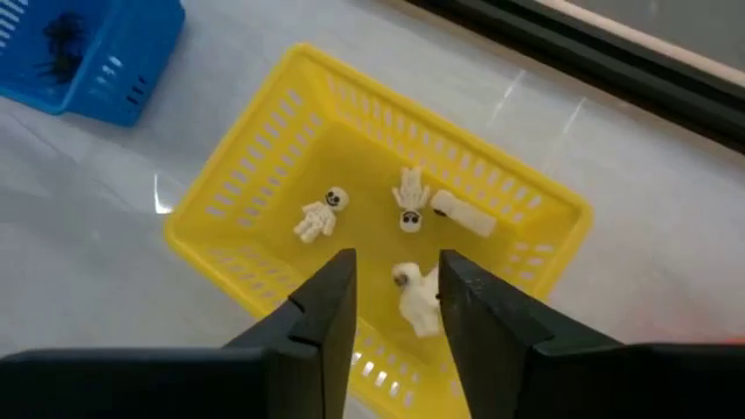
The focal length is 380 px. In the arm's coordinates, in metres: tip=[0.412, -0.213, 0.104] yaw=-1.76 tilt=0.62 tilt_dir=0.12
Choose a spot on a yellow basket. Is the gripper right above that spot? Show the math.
Yellow basket: at (233, 175)
Going straight down, the gripper lands at: (427, 282)
Error right in the picture ≈ -0.090 m
Error up in the picture ≈ 0.051 m
Picture right, in the arm's axes = (cos(yaw), sin(yaw)) = (cos(-1.76), sin(-1.76)) = (-0.188, -0.982)
Picture up, in the arm's axes = (-sin(yaw), cos(yaw)) = (0.982, -0.188)
Move = error right · picture right + error up · picture up = -0.090 · (-0.188, -0.982) + 0.051 · (0.982, -0.188) = (0.067, 0.079) m
New position = tip + move = (0.412, -0.213) + (0.067, 0.079) = (0.479, -0.134) m
Length of the move = √(0.067² + 0.079²) = 0.104 m
Lined up (within 0.02 m)? 0.104 ≥ 0.02, so no
